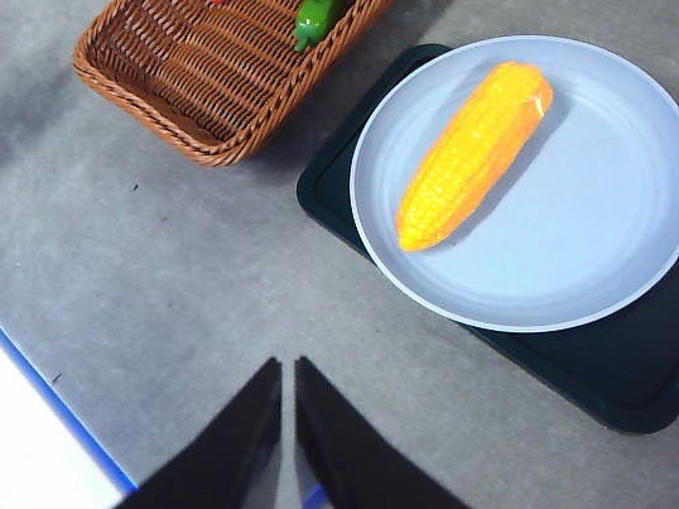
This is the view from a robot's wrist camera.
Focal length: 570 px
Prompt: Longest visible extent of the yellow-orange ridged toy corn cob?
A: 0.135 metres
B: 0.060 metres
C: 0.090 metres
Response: A

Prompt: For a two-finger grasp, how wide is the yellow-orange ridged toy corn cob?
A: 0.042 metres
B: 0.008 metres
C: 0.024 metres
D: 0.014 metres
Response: A

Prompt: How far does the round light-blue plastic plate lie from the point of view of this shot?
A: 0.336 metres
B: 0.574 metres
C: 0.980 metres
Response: A

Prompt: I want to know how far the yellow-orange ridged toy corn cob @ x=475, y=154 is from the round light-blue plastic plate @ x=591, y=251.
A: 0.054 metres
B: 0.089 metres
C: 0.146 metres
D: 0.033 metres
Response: B

